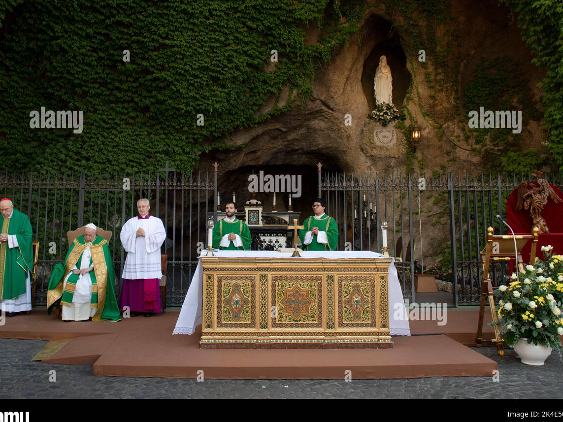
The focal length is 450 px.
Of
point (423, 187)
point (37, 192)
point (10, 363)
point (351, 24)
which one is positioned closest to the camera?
point (10, 363)

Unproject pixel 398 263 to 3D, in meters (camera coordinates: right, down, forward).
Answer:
(2.79, 1.25, 10.75)

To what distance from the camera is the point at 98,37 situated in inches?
457

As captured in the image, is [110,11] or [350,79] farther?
[350,79]

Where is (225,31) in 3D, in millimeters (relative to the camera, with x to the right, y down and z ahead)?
(-1521, -4867, 12064)

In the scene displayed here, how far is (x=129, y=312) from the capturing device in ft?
26.3

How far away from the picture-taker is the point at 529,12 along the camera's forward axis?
1041 centimetres

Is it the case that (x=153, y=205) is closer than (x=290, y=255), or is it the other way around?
(x=290, y=255)

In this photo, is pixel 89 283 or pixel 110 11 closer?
pixel 89 283

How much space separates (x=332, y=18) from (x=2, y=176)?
410 inches

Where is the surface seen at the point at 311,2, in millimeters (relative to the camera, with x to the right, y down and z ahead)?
(850, -6004, 12871)

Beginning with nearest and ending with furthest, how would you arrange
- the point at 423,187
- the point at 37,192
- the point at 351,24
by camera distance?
the point at 423,187, the point at 37,192, the point at 351,24

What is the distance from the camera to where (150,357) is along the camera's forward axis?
537 cm

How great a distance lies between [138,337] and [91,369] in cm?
102

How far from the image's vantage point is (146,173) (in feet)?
39.2

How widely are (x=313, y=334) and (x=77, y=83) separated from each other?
31.5ft

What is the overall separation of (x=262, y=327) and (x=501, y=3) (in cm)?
1402

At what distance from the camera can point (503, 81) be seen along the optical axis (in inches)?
566

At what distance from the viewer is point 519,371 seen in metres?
5.63

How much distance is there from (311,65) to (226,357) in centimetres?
1019

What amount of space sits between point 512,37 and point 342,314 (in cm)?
1280

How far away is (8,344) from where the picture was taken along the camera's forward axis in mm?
6605

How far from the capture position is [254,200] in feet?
41.5
